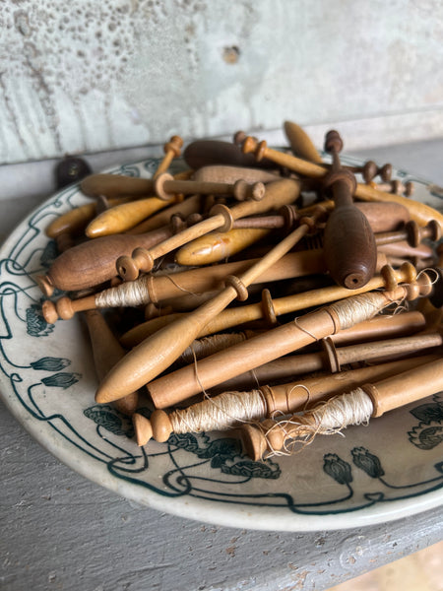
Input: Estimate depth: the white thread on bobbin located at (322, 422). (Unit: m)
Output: 0.223 m.
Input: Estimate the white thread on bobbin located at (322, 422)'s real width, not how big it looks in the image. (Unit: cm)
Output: 0.9 cm.
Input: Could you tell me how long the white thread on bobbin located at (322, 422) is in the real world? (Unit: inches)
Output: 1.4 in.
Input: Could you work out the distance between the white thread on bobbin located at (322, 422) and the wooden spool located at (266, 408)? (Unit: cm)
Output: 1.8 cm.
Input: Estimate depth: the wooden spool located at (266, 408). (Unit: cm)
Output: 22.7 cm.
